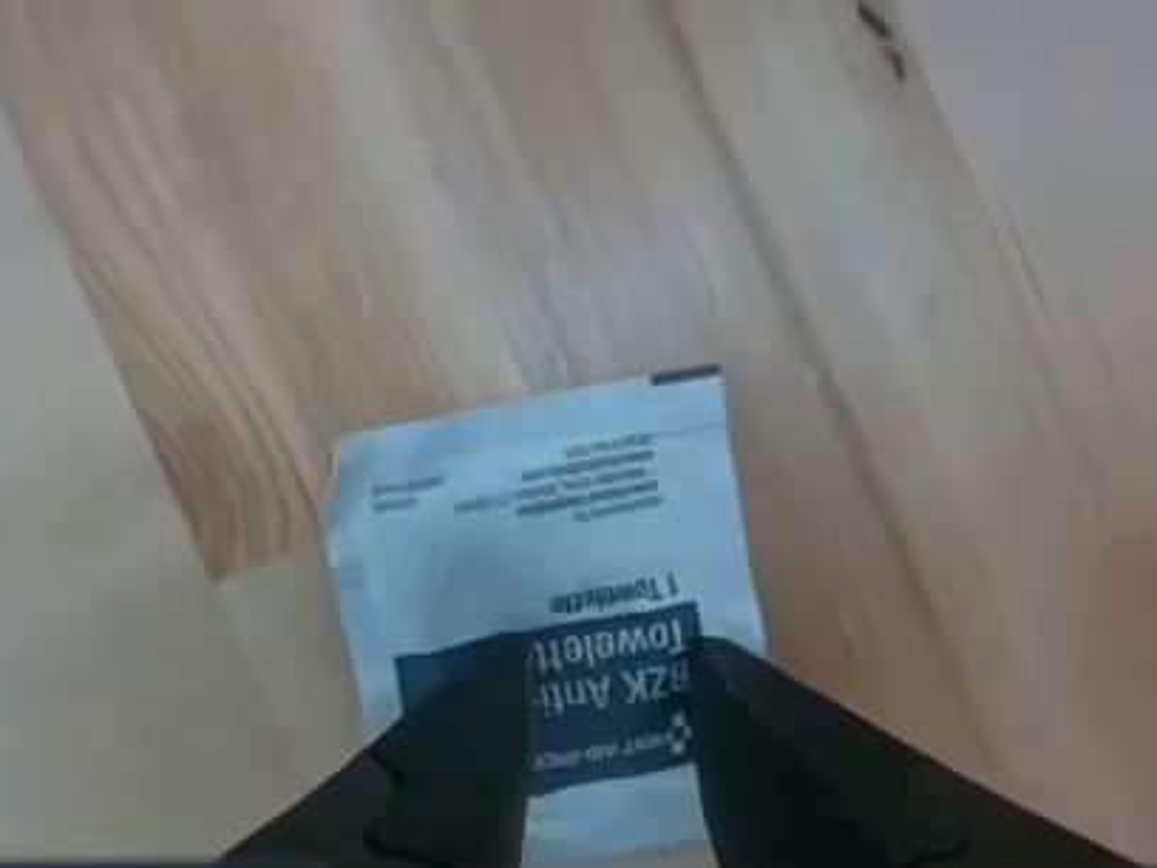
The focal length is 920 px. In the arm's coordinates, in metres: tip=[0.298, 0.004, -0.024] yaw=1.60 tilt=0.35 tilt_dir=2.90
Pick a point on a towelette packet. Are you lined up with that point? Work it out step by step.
Towelette packet: at (523, 540)
Spot straight below the gripper: (612, 672)
Gap right in the picture ~ -0.012 m
Gap up in the picture ~ 0.015 m
Picture right, in the arm's axes = (cos(yaw), sin(yaw)) = (cos(1.60), sin(1.60)) = (-0.029, 1.000)
Picture up, in the arm's axes = (-sin(yaw), cos(yaw)) = (-1.000, -0.029)
Move = gap right * picture right + gap up * picture up = -0.012 * (-0.029, 1.000) + 0.015 * (-1.000, -0.029) = (-0.015, -0.012) m
New position = tip + move = (0.298, 0.004) + (-0.015, -0.012) = (0.283, -0.008) m
Length of the move = sqrt((-0.015)**2 + (-0.012)**2) = 0.019 m
Lined up (within 0.02 m)? 0.019 < 0.02, so yes
